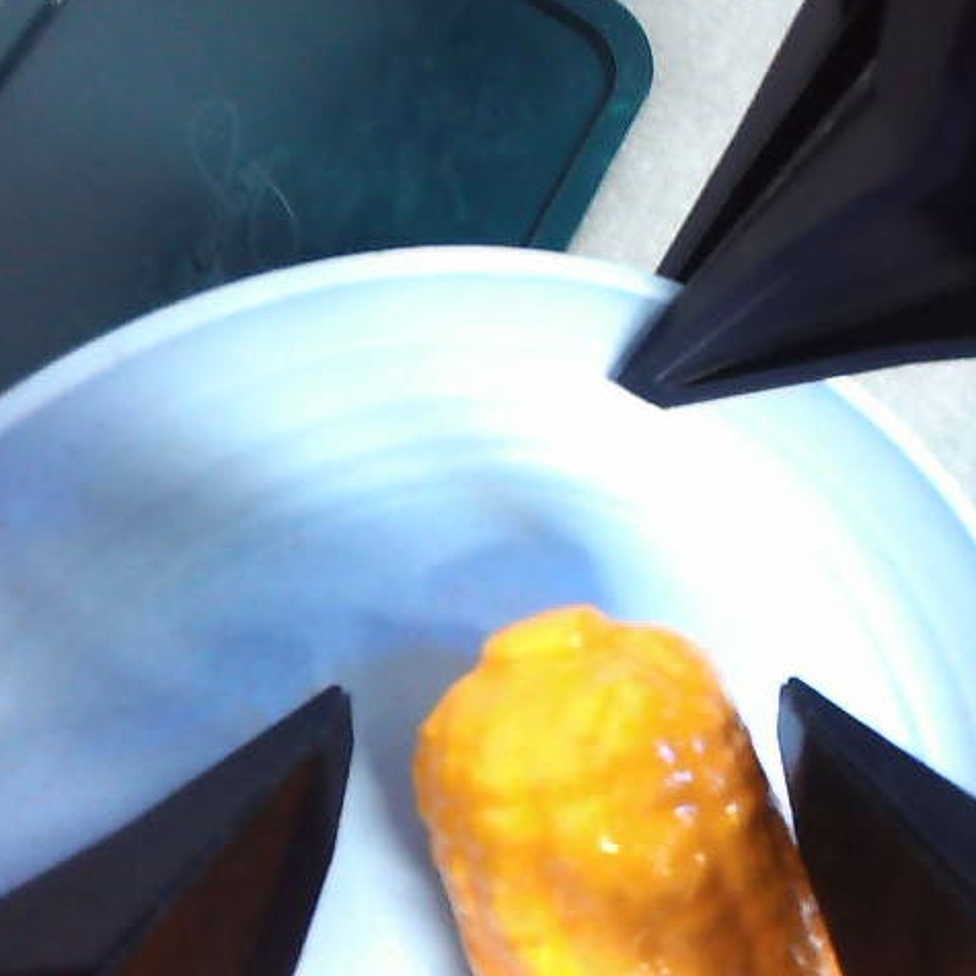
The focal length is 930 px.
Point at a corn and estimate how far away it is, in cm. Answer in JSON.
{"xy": [605, 833], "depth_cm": 10.4}
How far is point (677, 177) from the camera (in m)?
0.29
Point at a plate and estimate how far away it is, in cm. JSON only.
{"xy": [206, 586], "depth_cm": 15.1}
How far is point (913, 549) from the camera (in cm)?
16.4
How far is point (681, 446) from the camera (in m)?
0.16
